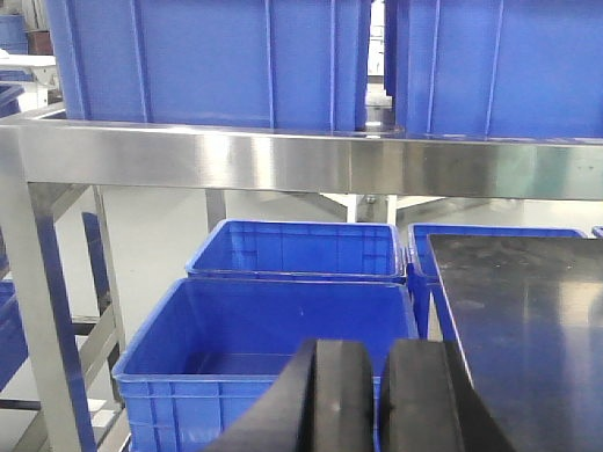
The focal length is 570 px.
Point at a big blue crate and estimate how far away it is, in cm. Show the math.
Position in the image: (217, 341)
Edge pixels: (123, 397), (379, 284)
Size in the image = sqrt((379 - 123)^2 + (397 - 284)^2) = 280 px
Real size: about 47.9 cm
Distance = focal length * real size / size in the image = 570 * 47.9 / 280 = 97.5 cm
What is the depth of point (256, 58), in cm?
60.6
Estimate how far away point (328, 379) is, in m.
0.10
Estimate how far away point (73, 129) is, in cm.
58.4
